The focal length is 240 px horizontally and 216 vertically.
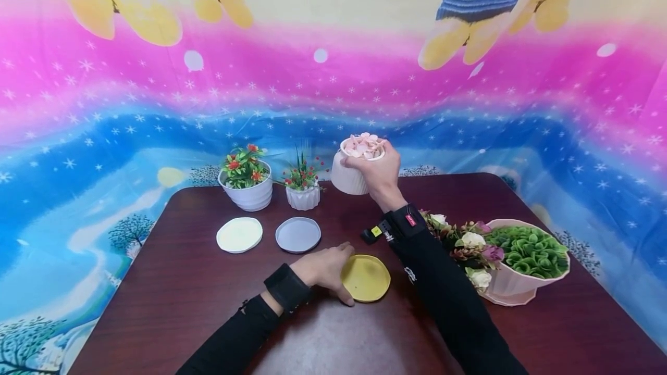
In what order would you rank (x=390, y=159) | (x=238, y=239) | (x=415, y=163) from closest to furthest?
(x=390, y=159) → (x=238, y=239) → (x=415, y=163)

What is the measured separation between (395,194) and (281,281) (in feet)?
0.799

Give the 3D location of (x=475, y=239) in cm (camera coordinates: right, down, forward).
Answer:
(25.2, 10.0, 42.3)

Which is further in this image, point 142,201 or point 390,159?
point 142,201

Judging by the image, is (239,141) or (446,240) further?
(239,141)

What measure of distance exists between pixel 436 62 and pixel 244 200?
53.3 cm

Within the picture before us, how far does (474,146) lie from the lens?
693 mm

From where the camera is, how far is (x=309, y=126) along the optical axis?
63.6 centimetres

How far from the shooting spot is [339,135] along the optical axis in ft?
2.135

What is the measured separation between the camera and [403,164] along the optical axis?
748mm

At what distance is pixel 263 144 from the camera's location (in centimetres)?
65.6

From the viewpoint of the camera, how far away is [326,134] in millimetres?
654

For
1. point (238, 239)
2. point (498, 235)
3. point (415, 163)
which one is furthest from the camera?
point (415, 163)

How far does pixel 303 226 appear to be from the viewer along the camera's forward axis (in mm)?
592

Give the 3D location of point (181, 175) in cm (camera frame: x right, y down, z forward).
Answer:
(-41.2, -3.9, 68.1)

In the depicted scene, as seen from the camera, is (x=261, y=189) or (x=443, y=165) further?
(x=443, y=165)

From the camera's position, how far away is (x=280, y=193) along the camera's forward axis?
69.4cm

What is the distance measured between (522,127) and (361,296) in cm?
64.3

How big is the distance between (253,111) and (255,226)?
31.0 centimetres

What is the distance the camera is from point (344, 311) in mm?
467

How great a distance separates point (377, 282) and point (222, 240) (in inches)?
14.24

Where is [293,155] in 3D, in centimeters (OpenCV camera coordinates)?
(-10.2, -10.2, 69.5)

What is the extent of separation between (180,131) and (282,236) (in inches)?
14.13
